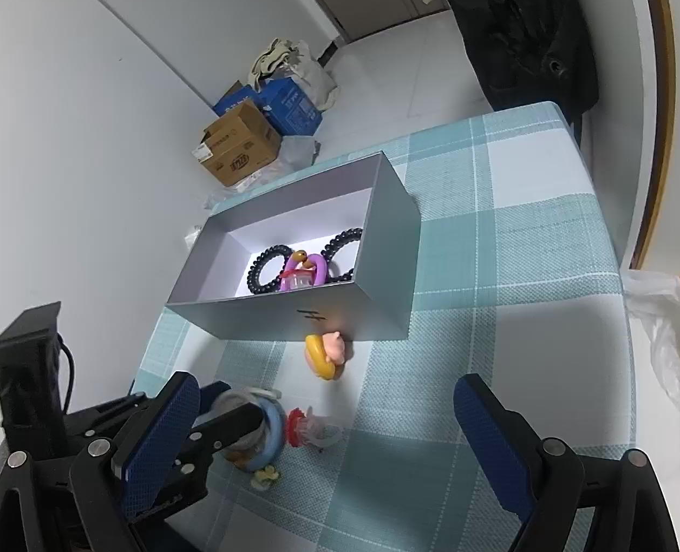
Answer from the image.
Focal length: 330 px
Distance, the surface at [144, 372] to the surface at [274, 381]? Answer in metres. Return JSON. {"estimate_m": 0.207}
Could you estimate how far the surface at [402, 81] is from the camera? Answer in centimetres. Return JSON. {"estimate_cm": 128.7}
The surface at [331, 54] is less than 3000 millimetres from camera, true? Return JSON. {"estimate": true}
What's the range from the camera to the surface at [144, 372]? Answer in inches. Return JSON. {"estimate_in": 12.7}
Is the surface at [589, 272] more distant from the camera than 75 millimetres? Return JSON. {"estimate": true}
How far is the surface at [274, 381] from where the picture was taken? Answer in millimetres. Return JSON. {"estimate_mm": 223}
